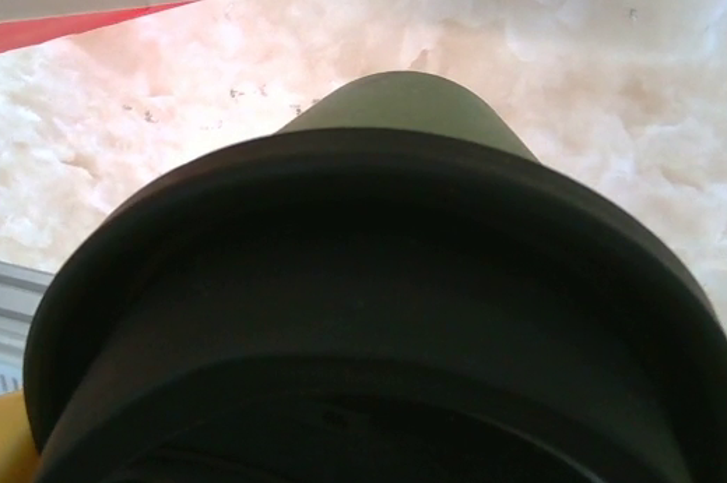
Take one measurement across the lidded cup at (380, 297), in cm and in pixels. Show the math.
True size ≈ 7.9 cm
Edge pixels: (44, 297), (706, 297)
Size in pixels = 706 - 44 = 662 px
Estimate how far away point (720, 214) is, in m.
0.26
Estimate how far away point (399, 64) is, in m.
0.27
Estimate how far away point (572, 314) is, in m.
0.06
